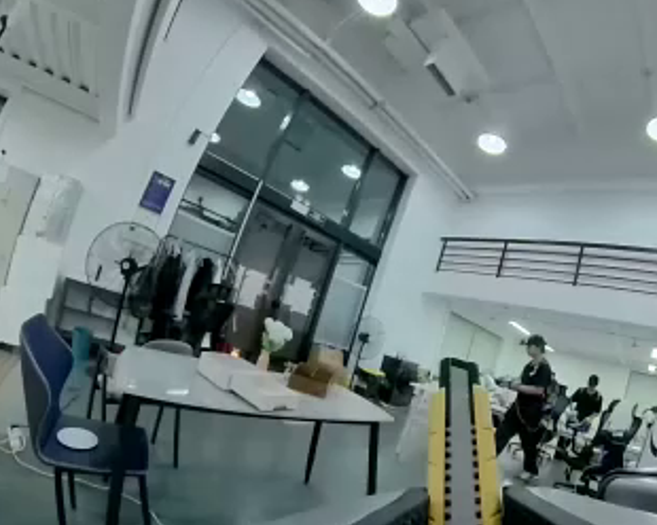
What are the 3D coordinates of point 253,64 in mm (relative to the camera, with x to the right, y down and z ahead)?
(-1211, -2799, 4642)

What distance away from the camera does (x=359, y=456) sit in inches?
105.02

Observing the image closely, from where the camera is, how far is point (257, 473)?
1996 mm

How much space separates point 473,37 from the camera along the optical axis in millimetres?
4206

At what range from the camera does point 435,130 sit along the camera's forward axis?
612.9 cm

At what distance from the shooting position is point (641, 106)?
3.211m

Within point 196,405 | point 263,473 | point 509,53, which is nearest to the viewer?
point 196,405

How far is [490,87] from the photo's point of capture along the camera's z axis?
4769mm

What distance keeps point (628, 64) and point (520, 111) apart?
196.7 centimetres

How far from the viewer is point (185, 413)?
277.9cm

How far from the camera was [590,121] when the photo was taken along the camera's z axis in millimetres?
4022

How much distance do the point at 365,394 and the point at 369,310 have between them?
5.350 ft

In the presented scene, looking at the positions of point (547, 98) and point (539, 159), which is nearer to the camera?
point (547, 98)

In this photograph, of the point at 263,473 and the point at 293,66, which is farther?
the point at 293,66

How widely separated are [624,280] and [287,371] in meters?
5.080

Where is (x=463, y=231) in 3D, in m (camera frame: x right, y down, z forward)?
(2.843, -0.755, 6.642)

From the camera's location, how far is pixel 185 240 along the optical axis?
4.636 m

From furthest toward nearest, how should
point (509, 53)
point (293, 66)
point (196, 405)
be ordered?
point (293, 66)
point (509, 53)
point (196, 405)

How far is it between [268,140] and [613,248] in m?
5.850

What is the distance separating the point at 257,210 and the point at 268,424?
3196 millimetres

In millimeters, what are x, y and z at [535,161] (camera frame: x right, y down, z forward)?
(3797, -2174, 5374)

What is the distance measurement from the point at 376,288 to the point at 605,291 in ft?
13.464
